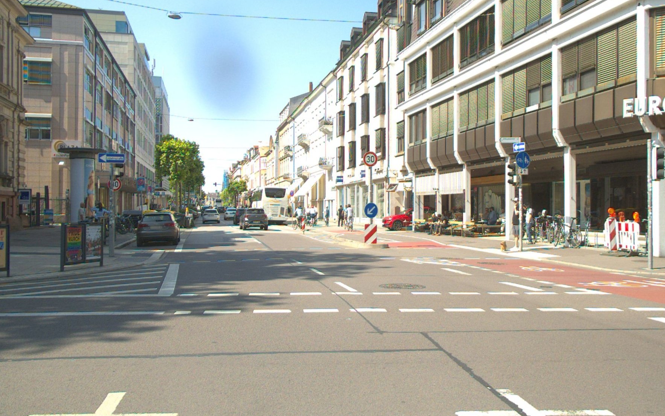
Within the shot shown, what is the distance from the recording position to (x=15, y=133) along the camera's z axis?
33511 mm

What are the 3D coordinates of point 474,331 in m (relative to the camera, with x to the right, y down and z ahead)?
(1.68, 1.39, 7.18)

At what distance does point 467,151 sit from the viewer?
3126 centimetres

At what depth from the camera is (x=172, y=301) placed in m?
9.61

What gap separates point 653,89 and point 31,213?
3707cm

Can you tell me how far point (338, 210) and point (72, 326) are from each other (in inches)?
1876

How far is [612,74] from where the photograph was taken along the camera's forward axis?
2030 cm

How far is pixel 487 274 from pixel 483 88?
1765 cm

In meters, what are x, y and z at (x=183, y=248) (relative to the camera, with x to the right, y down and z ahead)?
(-6.05, 1.55, 24.74)

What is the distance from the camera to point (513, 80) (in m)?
26.8

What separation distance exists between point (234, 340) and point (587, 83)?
1902cm

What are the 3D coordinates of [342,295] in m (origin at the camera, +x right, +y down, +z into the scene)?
(0.17, 1.39, 10.15)

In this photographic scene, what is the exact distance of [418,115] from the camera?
3965 cm

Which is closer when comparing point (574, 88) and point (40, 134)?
point (574, 88)

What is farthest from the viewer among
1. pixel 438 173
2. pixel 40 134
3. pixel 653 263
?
pixel 40 134

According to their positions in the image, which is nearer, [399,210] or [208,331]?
[208,331]

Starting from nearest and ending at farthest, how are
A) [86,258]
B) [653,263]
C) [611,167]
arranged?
[86,258], [653,263], [611,167]

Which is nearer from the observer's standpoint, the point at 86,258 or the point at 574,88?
the point at 86,258

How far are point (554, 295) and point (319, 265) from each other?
7.02 metres

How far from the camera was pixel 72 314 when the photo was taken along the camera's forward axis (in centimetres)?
845

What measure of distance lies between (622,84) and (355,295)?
14.4 metres

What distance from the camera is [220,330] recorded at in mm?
7264

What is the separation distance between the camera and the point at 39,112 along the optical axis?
50213 mm
